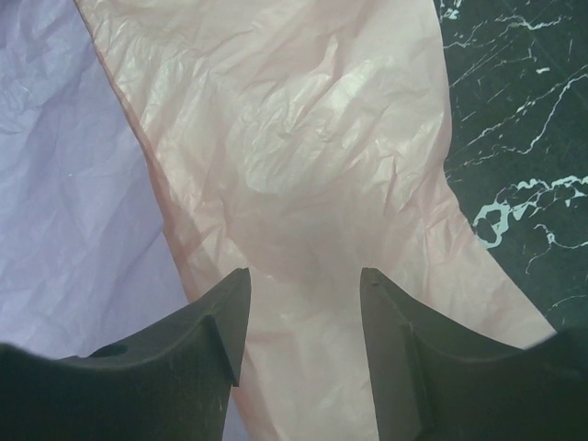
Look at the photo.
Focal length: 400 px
Give me the depth of the point at 584,281. 24.9 cm.
How far does the camera sit from the point at 31,110? 25.3 cm.
How far would I have to move to get from the point at 39,196 to the point at 306,355 in a straight line? 19.2 cm.
Give the depth of the point at 306,355 relative to the camera. 24.2 cm.
Please determine how far apart the point at 118,213 and the point at 584,281 are. 30.1 cm.
What distance separates the point at 103,101 from the point at 538,176? 27.8 cm.
How far does the camera sit from the point at 538,176? 25.0 cm.
Estimate how far from the lens the point at 118,213 is. 25.0 cm.
